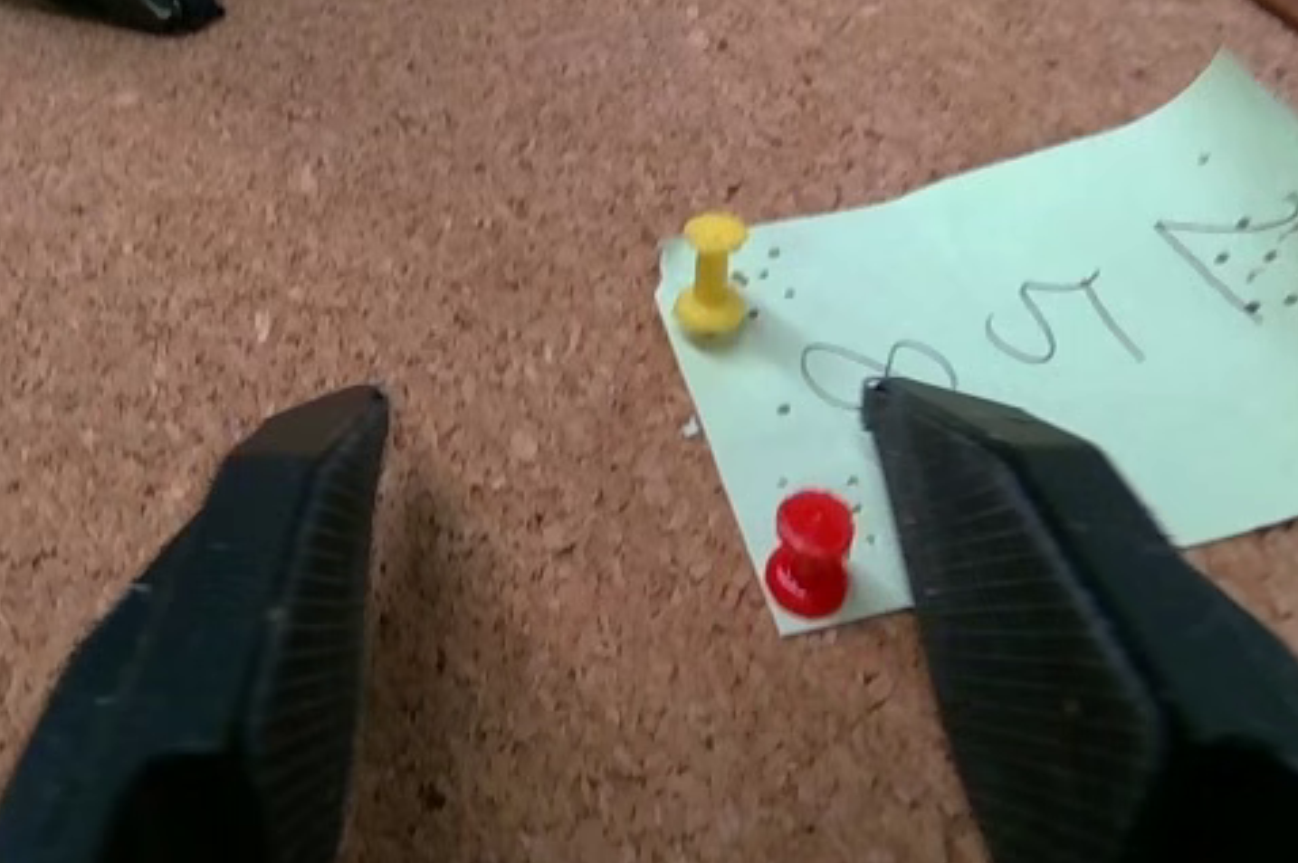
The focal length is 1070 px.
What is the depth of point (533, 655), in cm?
9.8
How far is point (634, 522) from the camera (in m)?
0.107
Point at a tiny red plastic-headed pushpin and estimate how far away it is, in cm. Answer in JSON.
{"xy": [810, 552], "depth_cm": 9.2}
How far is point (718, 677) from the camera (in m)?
0.096
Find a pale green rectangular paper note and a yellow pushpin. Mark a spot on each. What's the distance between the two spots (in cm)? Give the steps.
Pale green rectangular paper note: at (1079, 348), depth ≈ 11.6 cm
Yellow pushpin: at (710, 270), depth ≈ 11.3 cm
Difference in the image plane ≈ 4.2 cm
Depth difference = 11.6 - 11.3 = 0.3 cm
Straight-line distance = √(difference in the image plane² + depth difference²) = √(4.2² + 0.3²) = 4.2 cm
